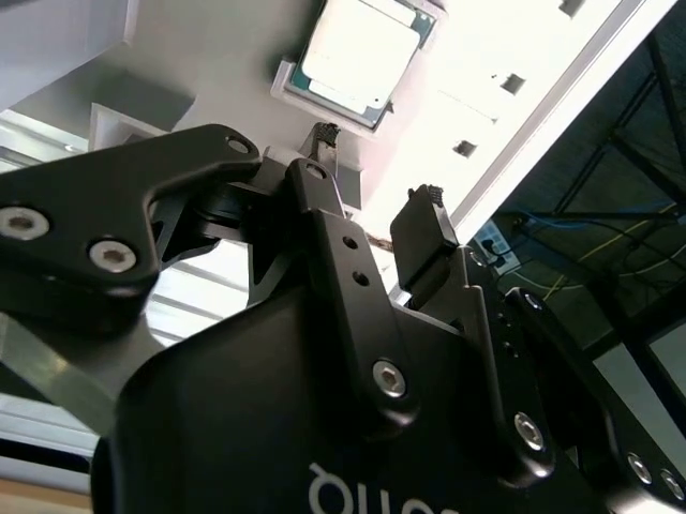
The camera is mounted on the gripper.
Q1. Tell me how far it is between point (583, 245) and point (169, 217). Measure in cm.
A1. 142.0 centimetres

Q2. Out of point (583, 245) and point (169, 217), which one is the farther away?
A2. point (583, 245)

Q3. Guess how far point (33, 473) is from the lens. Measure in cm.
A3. 86.9 centimetres

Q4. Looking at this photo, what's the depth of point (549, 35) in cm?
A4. 19.9 centimetres

